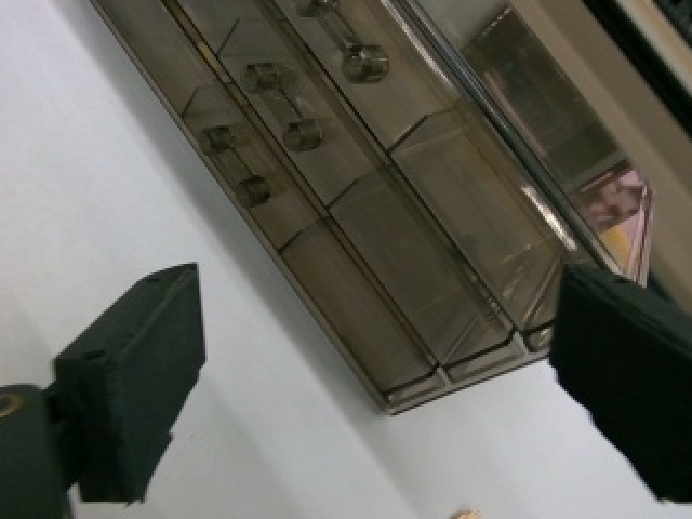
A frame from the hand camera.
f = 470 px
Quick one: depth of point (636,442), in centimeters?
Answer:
About 7.4 cm.
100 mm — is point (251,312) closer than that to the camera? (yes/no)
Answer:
No
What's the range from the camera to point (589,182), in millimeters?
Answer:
Close to 234 mm.
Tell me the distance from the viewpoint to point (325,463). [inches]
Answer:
Roughly 6.6 in.
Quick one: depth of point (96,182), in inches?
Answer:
6.4 in or so.
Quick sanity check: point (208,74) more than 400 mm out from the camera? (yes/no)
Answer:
No
